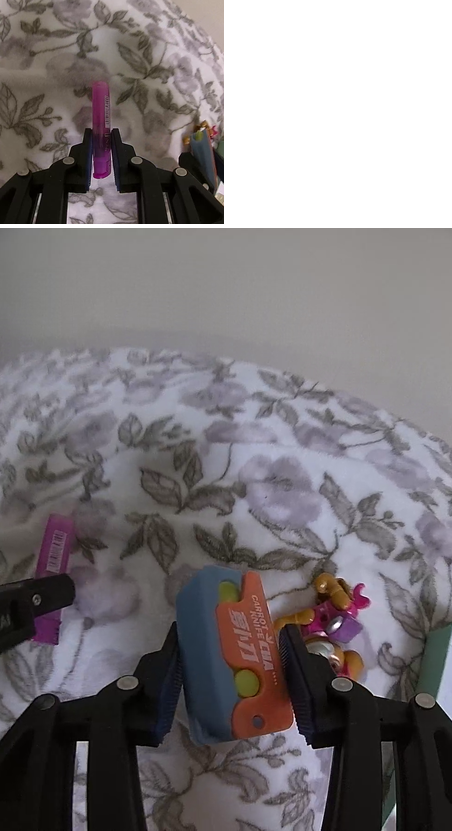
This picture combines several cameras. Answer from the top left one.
Q1. To grasp the magenta marker at (100,122), what opening width is needed?
A1. about 14 mm

Q2. Which of the floral blanket at (17,51) and the magenta marker at (100,122) is the camera farther from?
A2. the floral blanket

Q3. Estimate how far the floral blanket at (17,51) lies from the magenta marker at (100,122) in the physical scene.
A3. about 135 mm

